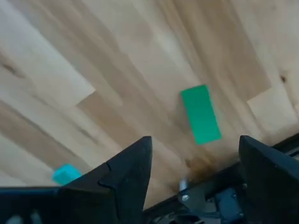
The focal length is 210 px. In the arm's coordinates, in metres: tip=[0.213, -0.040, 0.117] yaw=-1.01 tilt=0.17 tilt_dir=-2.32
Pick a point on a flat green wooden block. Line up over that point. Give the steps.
Flat green wooden block: at (200, 113)
Spot straight below the gripper: (182, 64)
Gap right in the picture ≈ 0.022 m
Gap up in the picture ≈ -0.061 m
Picture right, in the arm's axes = (cos(yaw), sin(yaw)) = (cos(-1.01), sin(-1.01)) = (0.532, -0.847)
Picture up, in the arm's axes = (-sin(yaw), cos(yaw)) = (0.847, 0.532)
Move = gap right · picture right + gap up · picture up = 0.022 · (0.532, -0.847) + (-0.061) · (0.847, 0.532) = (-0.040, -0.051) m
Target = tip + move = (0.213, -0.040) + (-0.040, -0.051) = (0.173, -0.091) m
Length of the move = √((-0.040)² + (-0.051)²) = 0.065 m
Lined up before the move (within 0.02 m)? 0.065 ≥ 0.02, so no
